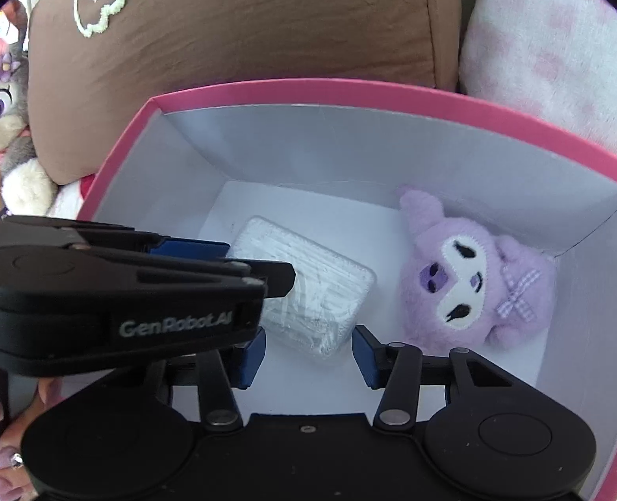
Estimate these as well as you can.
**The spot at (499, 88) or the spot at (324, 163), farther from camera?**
The spot at (324, 163).

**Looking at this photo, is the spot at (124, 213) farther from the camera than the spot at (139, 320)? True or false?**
True.

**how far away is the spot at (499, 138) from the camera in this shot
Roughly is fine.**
0.10 m.

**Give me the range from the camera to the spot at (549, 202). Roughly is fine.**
0.11 m.

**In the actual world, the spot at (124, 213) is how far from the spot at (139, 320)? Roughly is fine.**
0.15 m.

